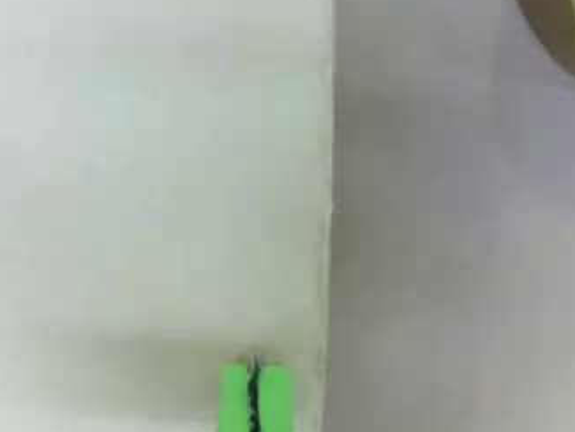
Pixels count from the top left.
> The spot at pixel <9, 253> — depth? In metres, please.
Around 0.152 m
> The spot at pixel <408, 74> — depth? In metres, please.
Around 0.239 m
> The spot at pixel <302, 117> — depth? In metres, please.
Around 0.142 m
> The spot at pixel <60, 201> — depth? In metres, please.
Around 0.148 m
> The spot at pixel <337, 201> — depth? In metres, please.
Around 0.255 m
